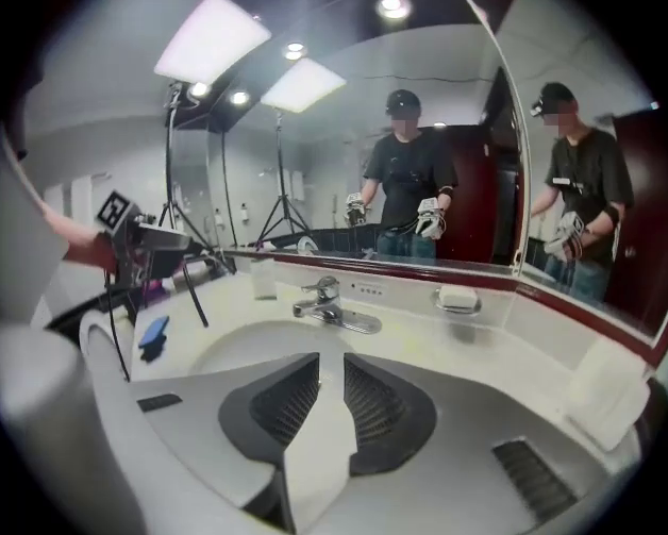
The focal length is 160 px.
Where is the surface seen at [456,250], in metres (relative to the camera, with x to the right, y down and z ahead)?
(1.109, -0.161, 1.249)

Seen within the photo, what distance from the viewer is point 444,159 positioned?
2.138 ft

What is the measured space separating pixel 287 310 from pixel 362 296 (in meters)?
0.233

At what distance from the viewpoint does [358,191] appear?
83.48 inches

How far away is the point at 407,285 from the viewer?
385 millimetres

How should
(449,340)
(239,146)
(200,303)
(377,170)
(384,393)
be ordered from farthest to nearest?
(239,146)
(377,170)
(200,303)
(449,340)
(384,393)

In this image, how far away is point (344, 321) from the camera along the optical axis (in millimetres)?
403

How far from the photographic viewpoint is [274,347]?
0.344 metres

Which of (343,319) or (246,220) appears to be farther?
(246,220)

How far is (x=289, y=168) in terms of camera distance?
68.84 inches

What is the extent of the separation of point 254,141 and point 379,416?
2.037 metres

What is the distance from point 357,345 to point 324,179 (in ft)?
6.795

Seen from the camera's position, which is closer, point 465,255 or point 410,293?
point 410,293

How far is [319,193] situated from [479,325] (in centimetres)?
212.5

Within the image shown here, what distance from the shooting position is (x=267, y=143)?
1434 millimetres

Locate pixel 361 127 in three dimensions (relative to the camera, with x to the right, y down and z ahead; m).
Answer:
(0.322, -1.681, 1.569)

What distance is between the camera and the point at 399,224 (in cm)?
93.0

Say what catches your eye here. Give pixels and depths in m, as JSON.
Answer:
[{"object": "faucet", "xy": [326, 300], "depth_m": 0.386}]
